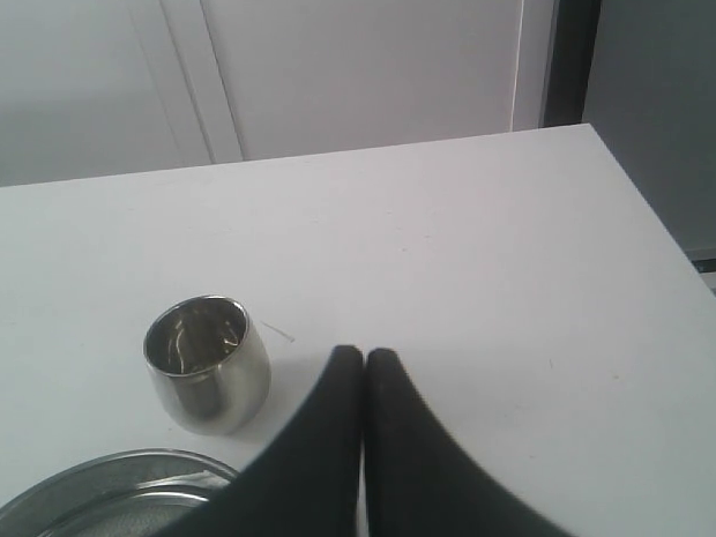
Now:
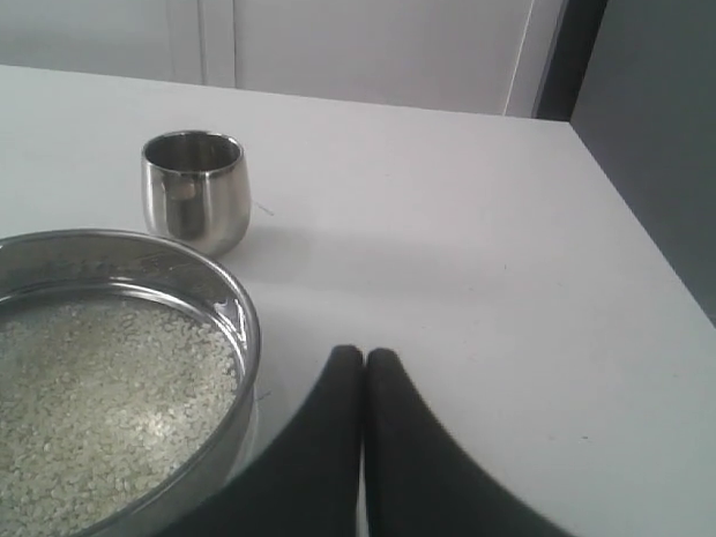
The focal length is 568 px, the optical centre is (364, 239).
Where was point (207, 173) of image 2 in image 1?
[217, 365]
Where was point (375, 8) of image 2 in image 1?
[357, 10]
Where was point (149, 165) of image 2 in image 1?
[155, 369]
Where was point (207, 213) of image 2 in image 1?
[224, 396]
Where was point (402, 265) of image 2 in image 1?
[438, 384]
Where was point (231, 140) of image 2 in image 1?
[236, 304]
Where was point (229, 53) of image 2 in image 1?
[216, 83]
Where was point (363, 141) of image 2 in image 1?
[371, 206]
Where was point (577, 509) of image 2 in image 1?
out of view
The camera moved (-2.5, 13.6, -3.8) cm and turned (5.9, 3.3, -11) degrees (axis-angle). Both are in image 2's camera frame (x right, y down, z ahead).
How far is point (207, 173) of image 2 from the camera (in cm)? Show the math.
In image 1: (217, 365)
Lens distortion: small
Without the rotation = (217, 365) rotated by (-5.9, -3.3, 11) degrees = (149, 395)
Shift in y = 395 - 173 = 222 px
Pixels from centre = 395 - 239 = 156 px
Depth = (focal length · move down - pixels from centre · move ahead) / shift = (568 · 13.6 - 156 · (-3.8)) / 222 = (7724.8 - (-592.8)) / 222 = 8317.6 / 222 = 37.5 cm
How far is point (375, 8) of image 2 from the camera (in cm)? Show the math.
In image 1: (357, 10)
Lens distortion: small
Without the rotation = (357, 10) rotated by (-5.9, -3.3, 11) degrees = (362, 75)
Shift in y = 75 - 8 = 67 px
Pixels from centre = 75 - 239 = -164 px
Depth = (focal length · move down - pixels from centre · move ahead) / shift = (568 · 13.6 - (-164) · (-3.8)) / 67 = (7724.8 - 623.2) / 67 = 7101.6 / 67 = 106.0 cm
